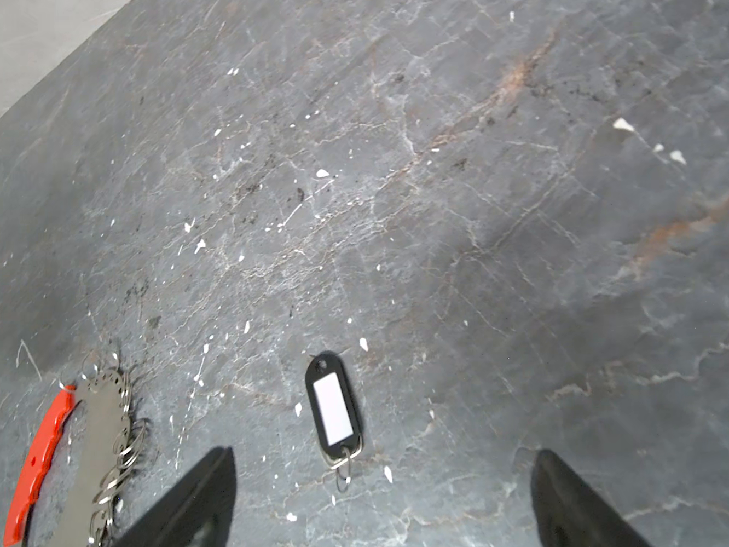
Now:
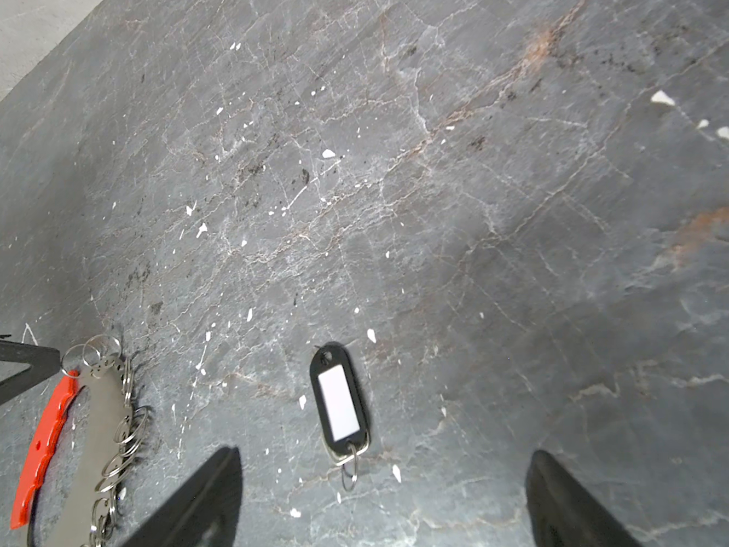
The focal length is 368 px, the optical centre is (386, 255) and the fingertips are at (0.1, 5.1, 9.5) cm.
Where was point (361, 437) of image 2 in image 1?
[355, 441]
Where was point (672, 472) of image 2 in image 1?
[638, 463]
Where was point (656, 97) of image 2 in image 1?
[618, 123]
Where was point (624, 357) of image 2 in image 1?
[594, 359]
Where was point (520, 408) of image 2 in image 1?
[502, 408]
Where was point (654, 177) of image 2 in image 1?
[617, 196]
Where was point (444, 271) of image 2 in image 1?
[431, 283]
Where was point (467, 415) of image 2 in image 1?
[453, 416]
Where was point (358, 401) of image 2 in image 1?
[352, 406]
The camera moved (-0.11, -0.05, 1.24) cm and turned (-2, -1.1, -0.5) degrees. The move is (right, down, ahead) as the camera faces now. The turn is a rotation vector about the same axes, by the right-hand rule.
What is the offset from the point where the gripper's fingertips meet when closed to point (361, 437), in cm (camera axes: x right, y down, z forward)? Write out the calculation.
Same point in image 1: (355, 441)
Lens distortion: small, but non-square pixels can throw off triangulation
Estimated depth ≈ 16.7 cm
Right of the camera ≈ -1.1 cm
Down from the camera ≈ 7.7 cm
Offset = (right, down, depth) - fingertips = (-1.1, 7.7, 16.7) - (0.1, 5.1, 9.5) = (-1.2, 2.6, 7.2) cm
Would closing now pinch that exact spot? no
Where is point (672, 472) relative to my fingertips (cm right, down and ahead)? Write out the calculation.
Same point in image 1: (638, 463)
Lens distortion: small
Corrected for the turn = (638, 463) rotated by (2, 1.1, 0.5) degrees = (642, 451)
Shift in x = 642 - 672 = -30 px
Pixels from centre = 642 - 386 = 256 px
Depth = (focal length × move right - pixels from centre × move ahead) / shift = (368 × (-0.11) - 256 × 1.24) / (-30) = (-40.48 - 317.44) / (-30) = -357.92 / (-30) = 11.9 cm
Right of the camera ≈ 9.3 cm
Down from the camera ≈ 6.6 cm
Offset = (right, down, depth) - fingertips = (9.3, 6.6, 11.9) - (0.1, 5.1, 9.5) = (9.2, 1.5, 2.4) cm
Would closing now pinch that exact spot? no
